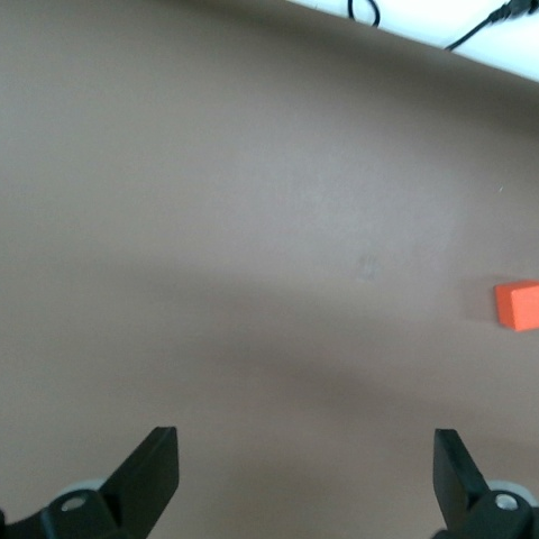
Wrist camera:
To reach the orange-red cube at (524, 302), the hand has to go right.
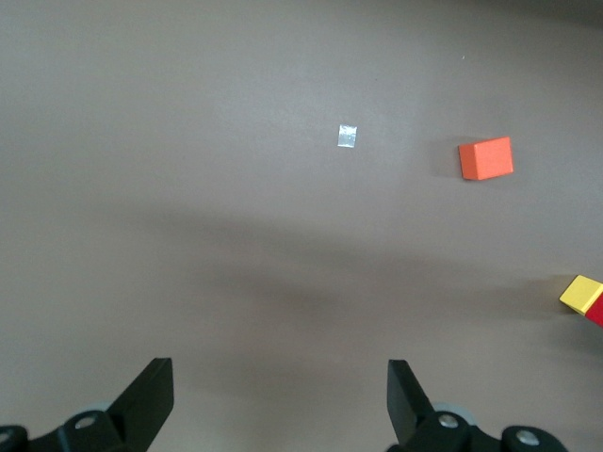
To reach the orange-red cube at (486, 159), the hand has to go right.
